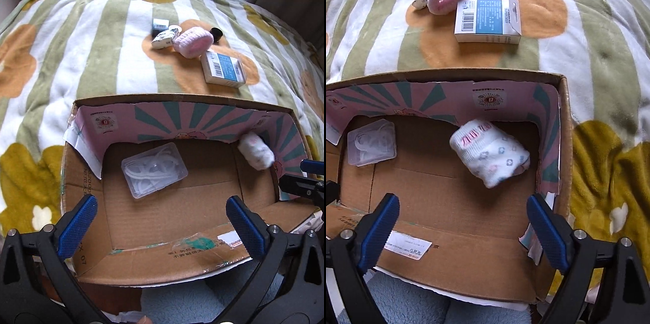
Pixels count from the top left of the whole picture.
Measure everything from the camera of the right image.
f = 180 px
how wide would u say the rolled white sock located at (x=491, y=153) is About 6.8 centimeters.
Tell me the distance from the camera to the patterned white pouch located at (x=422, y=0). About 22.1 centimeters.
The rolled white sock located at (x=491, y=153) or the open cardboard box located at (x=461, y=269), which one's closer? The open cardboard box, it seems.
